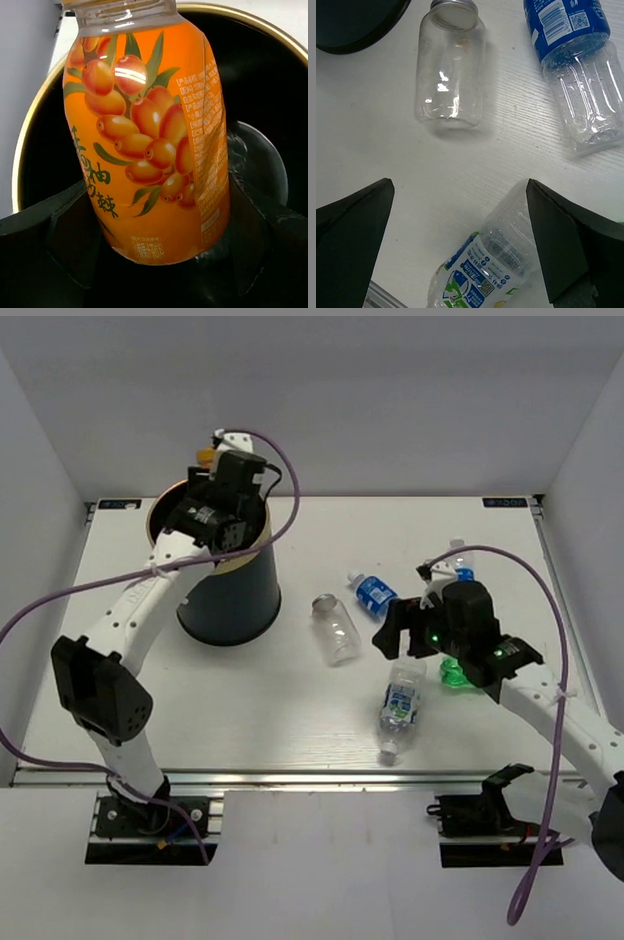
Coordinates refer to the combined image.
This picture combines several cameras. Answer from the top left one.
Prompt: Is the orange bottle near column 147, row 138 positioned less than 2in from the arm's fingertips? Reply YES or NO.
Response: NO

